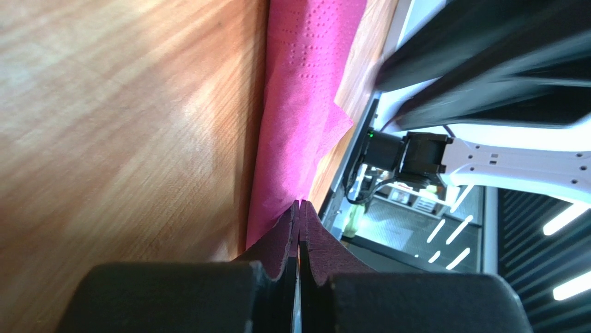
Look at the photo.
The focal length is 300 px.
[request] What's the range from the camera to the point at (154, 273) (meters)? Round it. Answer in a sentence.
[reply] The distance between the lens and the point at (154, 273) is 0.03 m.
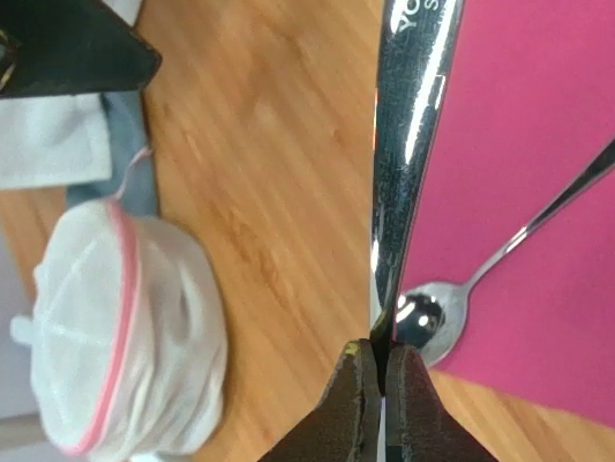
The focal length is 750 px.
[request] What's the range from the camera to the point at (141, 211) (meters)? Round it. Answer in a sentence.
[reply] The distance between the lens and the point at (141, 211) is 0.55 m.
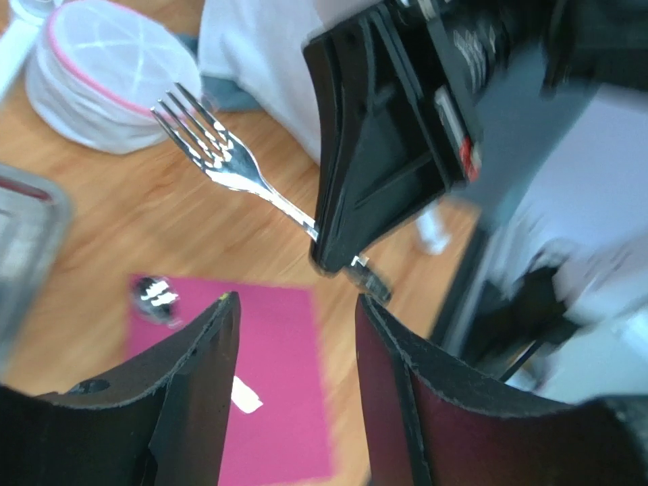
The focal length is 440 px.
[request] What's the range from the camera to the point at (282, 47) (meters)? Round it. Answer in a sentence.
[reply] The distance between the lens and the point at (282, 47) is 0.55 m.
